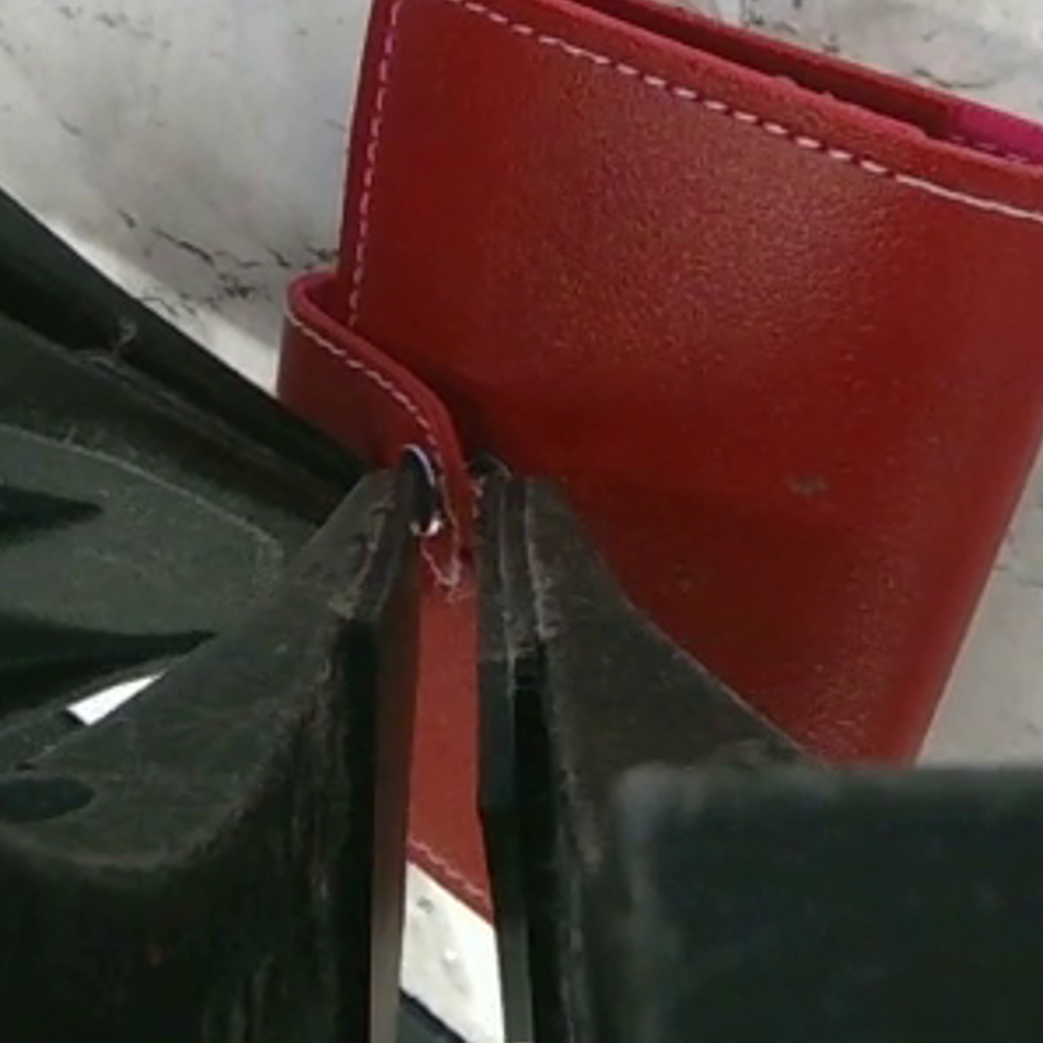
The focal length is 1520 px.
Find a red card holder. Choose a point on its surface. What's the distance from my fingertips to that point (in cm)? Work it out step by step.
Where the fingertips would meet: pixel (456, 506), depth ~ 14.9 cm
Red card holder: pixel (715, 281), depth ~ 13.6 cm
Ahead = object depth - fingertip depth = 13.6 - 14.9 = -1.3 cm
Right of the fingertips ~ 2.4 cm
Down from the fingertips ~ -2.2 cm
Distance = sqrt(ahead**2 + right**2 + down**2) = sqrt((-1.3)**2 + 2.4**2 + (-2.2)**2) = 3.5 cm
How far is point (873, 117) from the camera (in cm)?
12.8
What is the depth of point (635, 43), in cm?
13.5
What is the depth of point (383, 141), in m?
0.15
